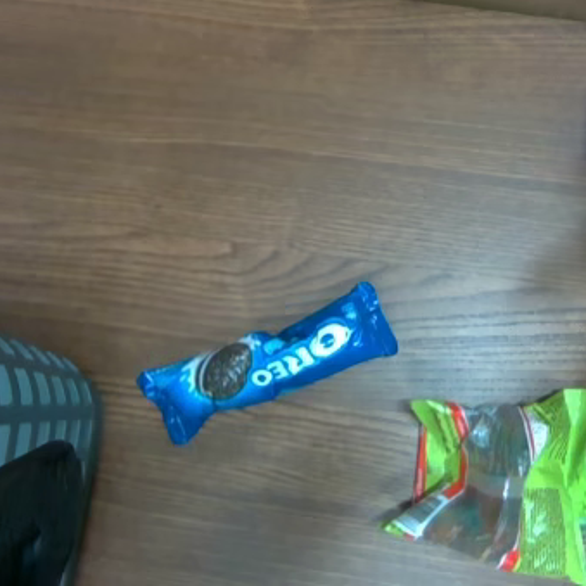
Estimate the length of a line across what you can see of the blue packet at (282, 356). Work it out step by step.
Physical size ≈ 18.2 cm
Opposite edges: (159, 409), (382, 314)
Apparent size = √((382 − 159)² + (409 − 314)²) = 242 px
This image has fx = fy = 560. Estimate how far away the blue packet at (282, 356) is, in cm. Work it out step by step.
Depth = focal length × physical size ÷ apparent size = 560 × 18.2 ÷ 242 = 42.1 cm
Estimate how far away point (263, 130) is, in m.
0.50
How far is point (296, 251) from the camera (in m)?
0.47
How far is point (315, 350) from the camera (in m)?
0.43
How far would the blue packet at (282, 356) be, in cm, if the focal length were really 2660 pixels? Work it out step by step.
Depth = focal length × physical size ÷ apparent size = 2660 × 18.2 ÷ 242 = 200.0 cm
